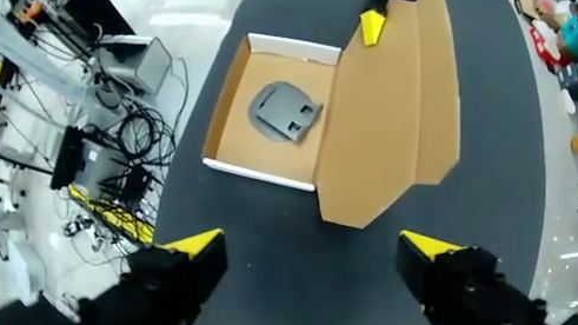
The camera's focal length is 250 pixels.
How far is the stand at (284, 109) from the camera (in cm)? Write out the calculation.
Actual size ≈ 7.6 cm
Edge pixels: (266, 133), (301, 90)
Apparent size = √((301 - 266)² + (133 - 90)²) = 55 px
Distance = focal length · actual size / apparent size = 250 · 7.6 / 55 = 34.5 cm
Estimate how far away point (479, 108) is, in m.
0.37
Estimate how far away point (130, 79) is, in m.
0.88
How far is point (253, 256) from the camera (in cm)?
29.4
